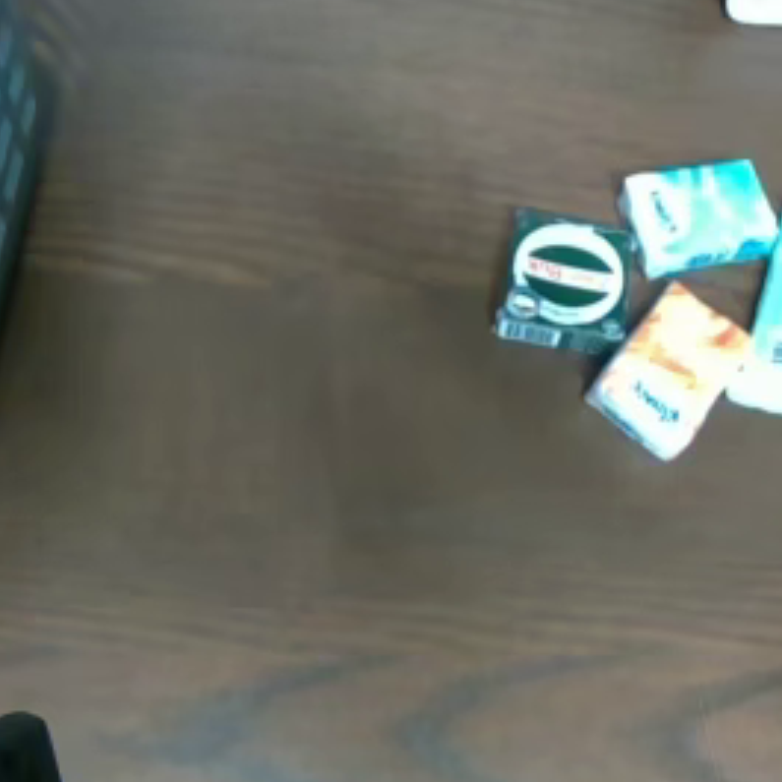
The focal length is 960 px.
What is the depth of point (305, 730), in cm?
41.3
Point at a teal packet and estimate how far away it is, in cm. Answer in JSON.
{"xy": [700, 213], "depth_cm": 49.5}
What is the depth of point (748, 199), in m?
0.501
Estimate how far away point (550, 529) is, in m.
0.459
